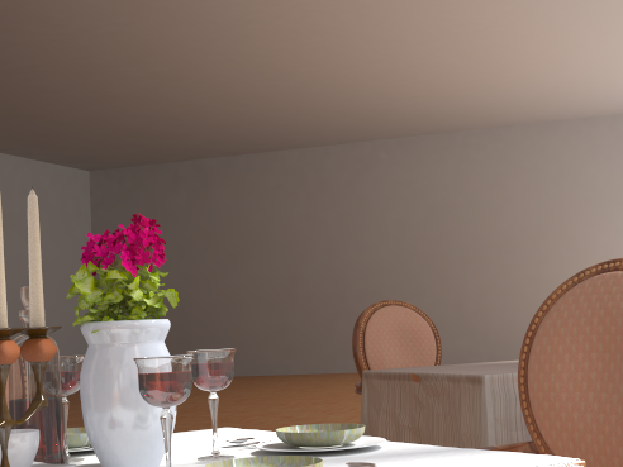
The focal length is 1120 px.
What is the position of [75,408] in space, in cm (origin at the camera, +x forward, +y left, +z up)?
(1334, 282, -209)

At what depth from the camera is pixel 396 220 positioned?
19.3 metres

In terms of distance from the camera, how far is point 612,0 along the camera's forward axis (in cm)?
1152

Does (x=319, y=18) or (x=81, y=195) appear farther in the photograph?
(x=81, y=195)

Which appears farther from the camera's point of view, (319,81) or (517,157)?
(517,157)

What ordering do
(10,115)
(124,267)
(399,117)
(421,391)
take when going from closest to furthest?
(124,267) < (421,391) < (10,115) < (399,117)

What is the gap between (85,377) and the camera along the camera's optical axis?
125 centimetres

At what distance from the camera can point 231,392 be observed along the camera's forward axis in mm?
14982

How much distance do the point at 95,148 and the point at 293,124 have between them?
362 centimetres

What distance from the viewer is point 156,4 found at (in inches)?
429

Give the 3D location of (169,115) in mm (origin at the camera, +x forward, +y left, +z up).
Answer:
(16438, 2073, 1708)

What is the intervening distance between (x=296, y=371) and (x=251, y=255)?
2256 mm

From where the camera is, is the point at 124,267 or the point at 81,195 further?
the point at 81,195

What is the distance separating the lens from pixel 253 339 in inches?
791

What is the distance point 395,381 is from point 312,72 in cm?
1076

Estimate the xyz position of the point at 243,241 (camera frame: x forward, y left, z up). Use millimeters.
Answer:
(20291, 1223, -141)

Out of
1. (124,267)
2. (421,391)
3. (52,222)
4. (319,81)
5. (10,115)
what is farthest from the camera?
(52,222)

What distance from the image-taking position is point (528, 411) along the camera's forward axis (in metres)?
1.98

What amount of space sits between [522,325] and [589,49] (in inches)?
240

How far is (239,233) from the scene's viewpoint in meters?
20.3

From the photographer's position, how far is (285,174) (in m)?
20.1

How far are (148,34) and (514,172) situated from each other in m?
8.43

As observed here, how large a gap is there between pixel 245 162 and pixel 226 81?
6.03 m
